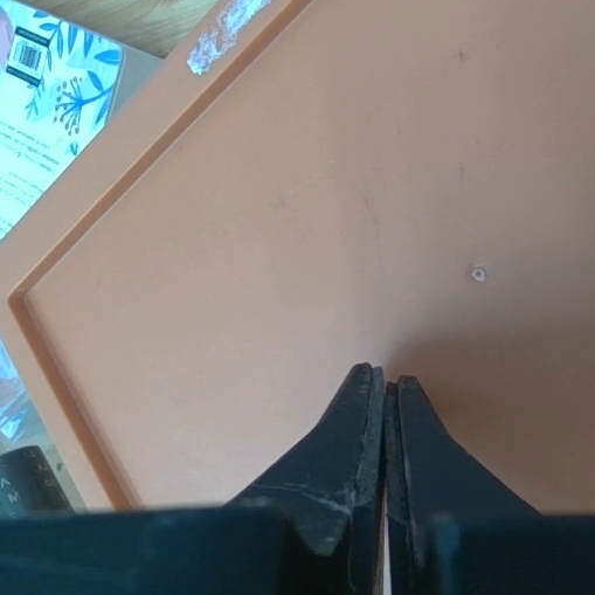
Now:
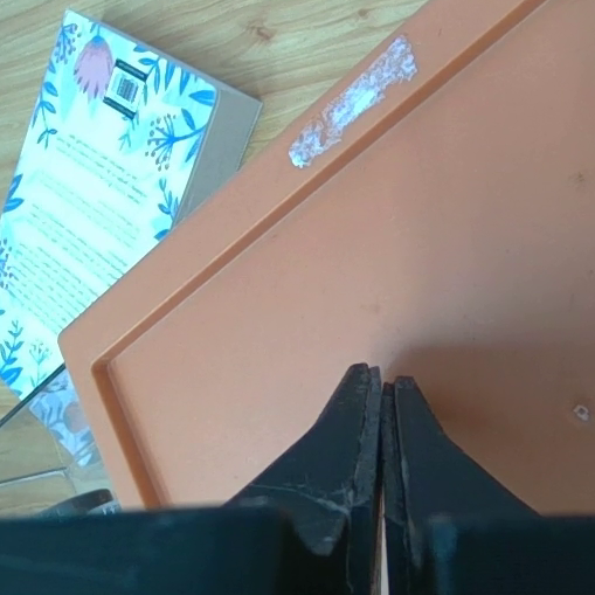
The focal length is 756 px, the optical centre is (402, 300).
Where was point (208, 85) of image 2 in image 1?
[113, 45]
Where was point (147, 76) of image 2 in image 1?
[50, 41]
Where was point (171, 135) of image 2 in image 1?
[79, 98]
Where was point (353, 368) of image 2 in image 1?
on the gripper
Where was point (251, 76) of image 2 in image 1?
[157, 37]
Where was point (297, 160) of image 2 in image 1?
[195, 68]
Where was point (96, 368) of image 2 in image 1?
[13, 301]
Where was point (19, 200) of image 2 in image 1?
out of view
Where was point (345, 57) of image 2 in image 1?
hidden
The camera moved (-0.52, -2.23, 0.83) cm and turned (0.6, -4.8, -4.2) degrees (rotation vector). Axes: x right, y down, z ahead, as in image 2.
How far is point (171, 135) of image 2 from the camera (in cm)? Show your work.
Match in image 1: (79, 98)
Lens distortion: small
Corrected for the turn = (79, 98) rotated by (-0.6, 4.8, 4.2) degrees = (167, 92)
Parallax in y = 92 − 135 = -43 px
Pixels from centre = 92 − 300 = -208 px
Depth = (focal length × move down − pixels from centre × move ahead) / parallax = (756 × (-2.23) − (-208) × 0.83) / (-43) = (-1685.88 − (-172.64)) / (-43) = -1513.24 / (-43) = 35.2 cm
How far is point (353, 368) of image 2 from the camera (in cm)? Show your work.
Match in image 1: it moves with the camera, so can't triangulate
Estimated depth ≈ 14.3 cm
